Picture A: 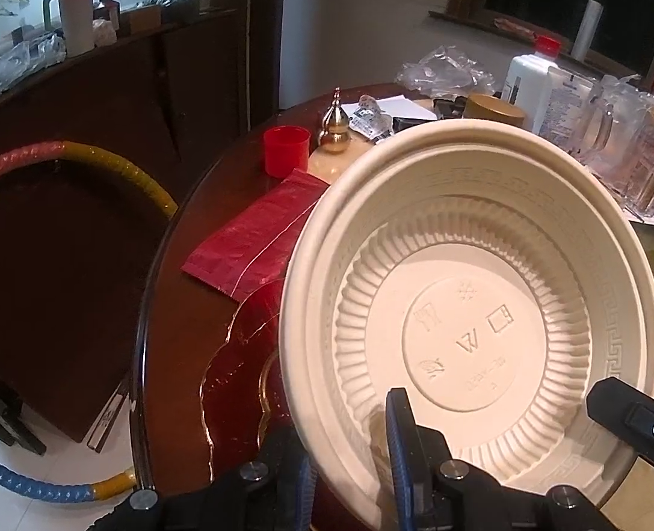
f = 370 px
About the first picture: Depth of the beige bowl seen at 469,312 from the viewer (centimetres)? 13.7 centimetres
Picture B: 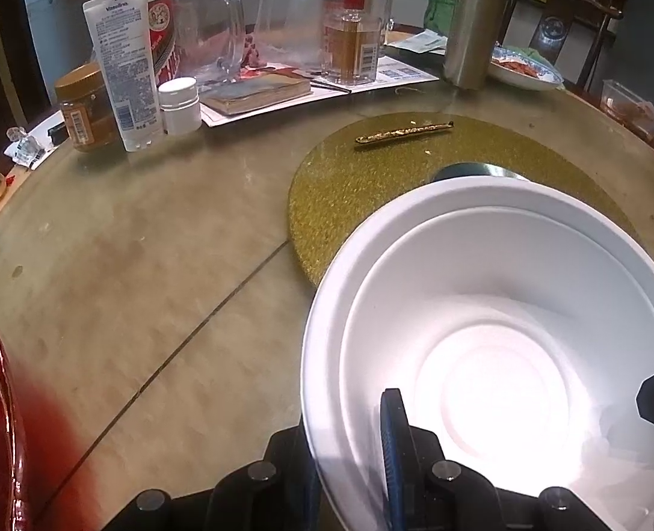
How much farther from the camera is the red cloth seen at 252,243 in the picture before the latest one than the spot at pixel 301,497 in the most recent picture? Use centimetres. 23.3 centimetres
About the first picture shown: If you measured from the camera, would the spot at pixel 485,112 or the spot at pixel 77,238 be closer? The spot at pixel 485,112
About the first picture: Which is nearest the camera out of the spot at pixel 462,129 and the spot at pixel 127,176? The spot at pixel 462,129
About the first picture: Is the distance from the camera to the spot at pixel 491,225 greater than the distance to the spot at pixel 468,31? Nope
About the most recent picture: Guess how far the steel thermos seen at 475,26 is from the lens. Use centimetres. 36.9 centimetres
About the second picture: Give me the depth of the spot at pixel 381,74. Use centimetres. 43.2 centimetres
